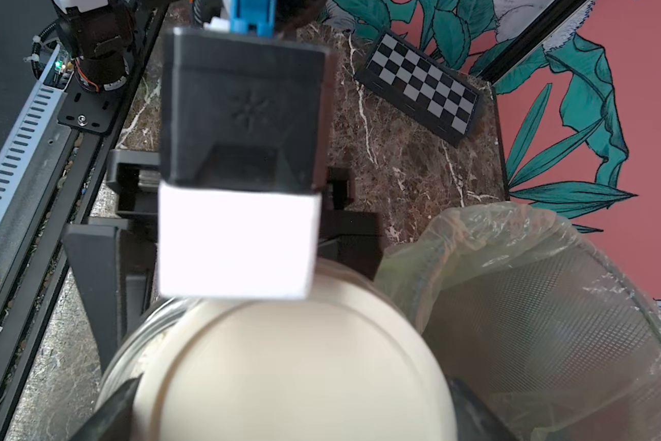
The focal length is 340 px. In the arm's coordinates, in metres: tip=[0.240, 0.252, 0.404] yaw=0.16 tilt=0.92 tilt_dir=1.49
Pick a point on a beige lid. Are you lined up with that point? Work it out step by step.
Beige lid: at (294, 397)
Spot straight below the gripper: (290, 394)
Offset right in the image ≈ -0.004 m
Offset up in the image ≈ 0.001 m
Image right, in the arm's axes = (cos(yaw), sin(yaw)) = (cos(0.16), sin(0.16)) = (0.987, 0.159)
Image up, in the arm's axes = (-sin(yaw), cos(yaw)) = (-0.159, 0.987)
Move = offset right · image right + offset up · image up = -0.004 · (0.987, 0.159) + 0.001 · (-0.159, 0.987) = (-0.004, 0.000) m
Target = tip + move = (0.240, 0.252) + (-0.004, 0.000) = (0.236, 0.252) m
Length of the move = √((-0.004)² + 0.000²) = 0.004 m
Lined up (within 0.02 m)? 0.004 < 0.02, so yes
